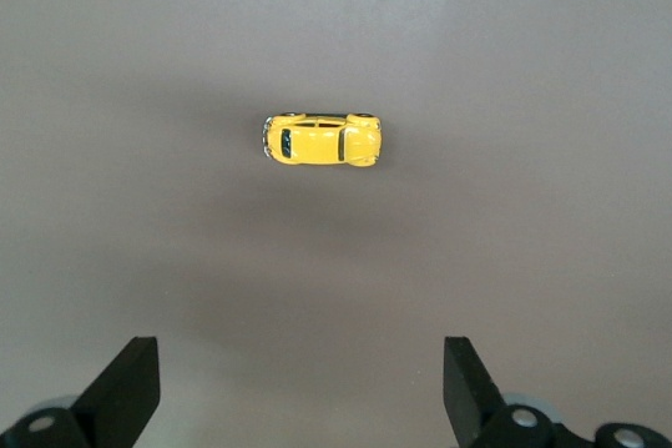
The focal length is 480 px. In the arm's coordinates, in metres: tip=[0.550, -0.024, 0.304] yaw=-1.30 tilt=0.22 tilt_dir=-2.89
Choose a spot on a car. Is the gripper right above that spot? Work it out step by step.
Car: pixel (322, 139)
Going straight down, the gripper lands at: (322, 139)
Error right in the picture ≈ 0.000 m
Error up in the picture ≈ 0.001 m
Picture right, in the arm's axes = (cos(yaw), sin(yaw)) = (cos(-1.30), sin(-1.30)) = (0.267, -0.964)
Picture up, in the arm's axes = (-sin(yaw), cos(yaw)) = (0.964, 0.267)
Move = error right · picture right + error up · picture up = 0.000 · (0.267, -0.964) + 0.001 · (0.964, 0.267) = (0.001, 0.000) m
Target = tip + move = (0.550, -0.024) + (0.001, 0.000) = (0.551, -0.024) m
Length of the move = √(0.001² + 0.000²) = 0.001 m
Lined up (within 0.02 m)? 0.001 < 0.02, so yes
